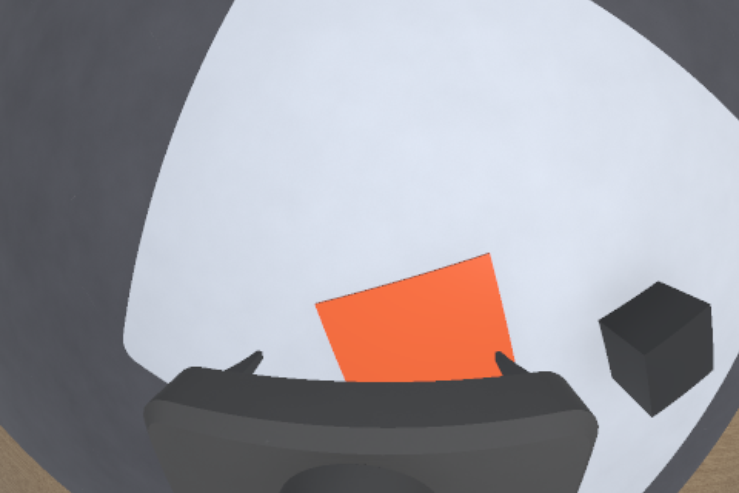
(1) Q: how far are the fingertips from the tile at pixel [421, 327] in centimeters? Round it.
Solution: 3
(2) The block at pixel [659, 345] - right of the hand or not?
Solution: Yes.
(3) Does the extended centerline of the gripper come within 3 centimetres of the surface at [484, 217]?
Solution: No.
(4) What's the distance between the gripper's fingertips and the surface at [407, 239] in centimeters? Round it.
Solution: 6
